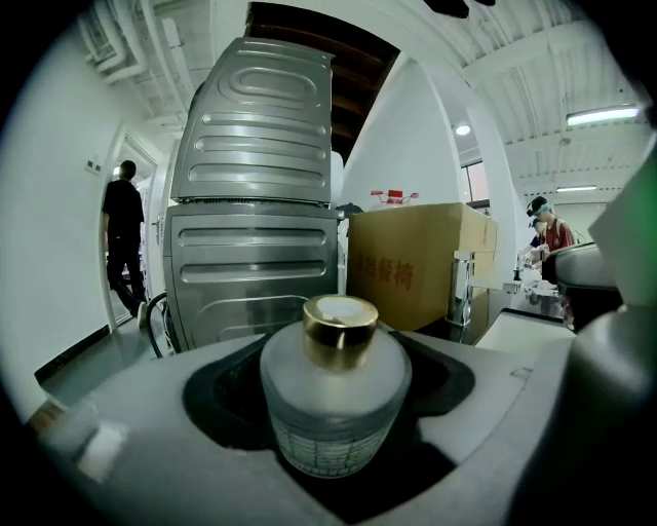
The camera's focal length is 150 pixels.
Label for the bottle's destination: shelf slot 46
[request] Which of the spot at pixel (x=274, y=146) or the spot at pixel (x=352, y=181) is the shorter distance from the camera?
[reply] the spot at pixel (x=274, y=146)
[request] From the camera, how far is the cardboard box at (x=411, y=262)? In mm, please. Roughly is fine. Say it as you would aloud.
[reply] four hundred sixty-six millimetres
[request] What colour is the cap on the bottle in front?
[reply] Gold with a whitish top
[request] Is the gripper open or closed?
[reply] Can't tell; its jaws aren't clearly visible
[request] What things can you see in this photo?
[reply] A frosted bottle with a shiny cap, two stacked ribbed metal appliances, a cardboard box, and a few people in the background.
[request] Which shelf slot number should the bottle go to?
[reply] Slot 46
[request] Does the gap between the lens and the ribbed metal appliance at (x=253, y=205) exceed 900 millimetres?
[reply] no
